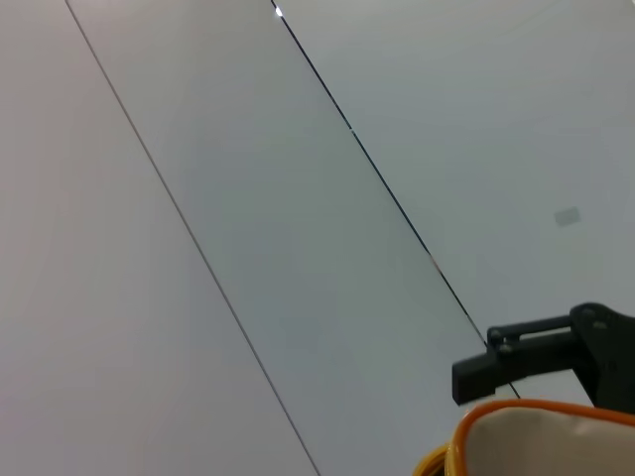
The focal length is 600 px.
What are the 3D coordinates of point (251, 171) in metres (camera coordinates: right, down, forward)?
(-0.067, -0.079, 0.685)

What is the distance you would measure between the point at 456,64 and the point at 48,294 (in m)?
0.52

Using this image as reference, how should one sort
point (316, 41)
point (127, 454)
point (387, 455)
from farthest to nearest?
point (316, 41) > point (387, 455) > point (127, 454)

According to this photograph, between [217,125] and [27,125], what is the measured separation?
196mm

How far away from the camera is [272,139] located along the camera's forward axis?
0.71m

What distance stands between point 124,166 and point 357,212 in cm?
27.8

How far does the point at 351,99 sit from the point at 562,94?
0.25 metres

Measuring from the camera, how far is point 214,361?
570 mm

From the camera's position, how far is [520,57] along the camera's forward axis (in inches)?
27.85

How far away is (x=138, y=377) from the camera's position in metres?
0.53

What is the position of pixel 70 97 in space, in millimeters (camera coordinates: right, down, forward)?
(-241, -144, 614)

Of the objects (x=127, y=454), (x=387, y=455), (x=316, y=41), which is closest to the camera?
(x=127, y=454)

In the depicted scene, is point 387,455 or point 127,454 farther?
point 387,455

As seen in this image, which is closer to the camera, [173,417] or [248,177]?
[173,417]

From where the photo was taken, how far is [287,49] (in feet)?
2.56

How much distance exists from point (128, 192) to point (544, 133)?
1.542 feet

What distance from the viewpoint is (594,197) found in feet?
2.28

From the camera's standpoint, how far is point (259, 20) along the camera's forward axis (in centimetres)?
77.5

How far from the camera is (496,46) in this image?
0.72 m

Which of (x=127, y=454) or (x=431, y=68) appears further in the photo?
(x=431, y=68)

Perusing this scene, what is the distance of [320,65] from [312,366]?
39.8cm

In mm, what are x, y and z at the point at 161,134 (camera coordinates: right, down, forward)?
(-160, -114, 648)

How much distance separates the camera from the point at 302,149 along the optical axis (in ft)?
2.40
